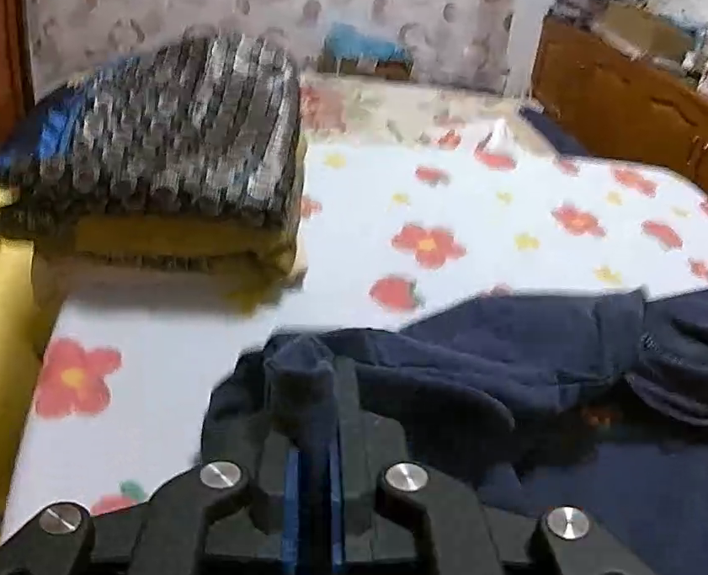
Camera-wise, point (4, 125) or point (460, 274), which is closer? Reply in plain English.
When point (4, 125) and point (460, 274) are compared by distance to the camera, the closer is point (460, 274).
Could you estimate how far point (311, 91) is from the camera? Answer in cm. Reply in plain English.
Relative to the camera, point (311, 91) sits at a depth of 139.0 cm.
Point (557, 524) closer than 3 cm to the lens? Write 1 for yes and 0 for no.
0
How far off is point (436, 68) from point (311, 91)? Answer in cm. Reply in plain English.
Measured point to point, point (311, 91) and point (436, 68) are 103.1 cm apart.
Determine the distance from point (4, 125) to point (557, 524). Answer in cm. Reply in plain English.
The straight-line distance between point (4, 125) and point (557, 524) is 133.7 cm.
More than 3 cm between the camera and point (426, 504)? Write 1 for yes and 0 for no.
1
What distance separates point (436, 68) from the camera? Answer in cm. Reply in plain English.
The distance from the camera to point (436, 68) is 218.4 cm.
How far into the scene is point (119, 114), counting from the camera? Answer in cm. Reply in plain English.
Point (119, 114) appears at a camera distance of 33.4 cm.
